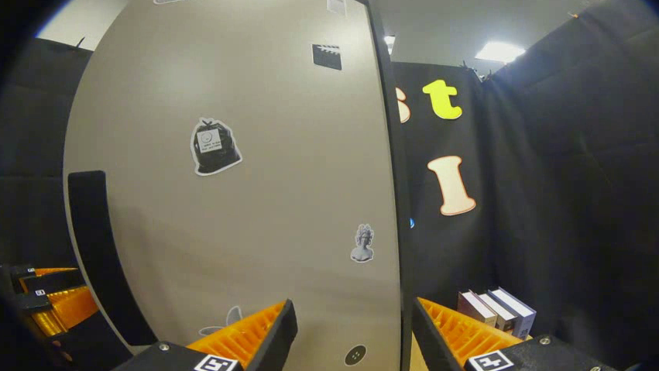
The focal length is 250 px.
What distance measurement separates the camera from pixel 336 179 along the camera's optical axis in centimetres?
27.6

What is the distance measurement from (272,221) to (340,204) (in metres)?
0.085

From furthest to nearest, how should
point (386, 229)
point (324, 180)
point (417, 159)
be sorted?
point (417, 159), point (386, 229), point (324, 180)

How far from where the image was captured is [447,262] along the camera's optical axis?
945 millimetres

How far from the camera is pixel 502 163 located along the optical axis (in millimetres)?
985

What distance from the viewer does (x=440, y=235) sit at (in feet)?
3.232

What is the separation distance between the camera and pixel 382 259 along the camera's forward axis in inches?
12.39

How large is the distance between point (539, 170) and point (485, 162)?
12.46 inches

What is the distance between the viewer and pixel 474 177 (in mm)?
1058

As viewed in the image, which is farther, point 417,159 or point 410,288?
point 417,159

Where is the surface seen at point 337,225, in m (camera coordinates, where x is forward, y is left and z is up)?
(0.273, -0.008, -0.050)

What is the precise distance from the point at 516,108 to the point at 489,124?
0.647 ft

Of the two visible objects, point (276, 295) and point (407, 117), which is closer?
point (276, 295)

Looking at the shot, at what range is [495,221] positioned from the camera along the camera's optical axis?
3.160 ft

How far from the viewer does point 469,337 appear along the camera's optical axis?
81mm

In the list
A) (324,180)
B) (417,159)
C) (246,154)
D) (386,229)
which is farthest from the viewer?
(417,159)

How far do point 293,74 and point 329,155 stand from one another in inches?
4.37

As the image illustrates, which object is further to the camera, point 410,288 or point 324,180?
point 410,288

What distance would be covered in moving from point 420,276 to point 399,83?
1.167 meters

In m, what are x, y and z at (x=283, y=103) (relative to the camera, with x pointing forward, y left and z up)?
(0.239, 0.049, 0.095)

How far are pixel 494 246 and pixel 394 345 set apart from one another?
2.964 feet

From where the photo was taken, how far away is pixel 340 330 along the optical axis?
26.5 cm

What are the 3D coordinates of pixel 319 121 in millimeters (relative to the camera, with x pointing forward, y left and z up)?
(266, 12, 81)
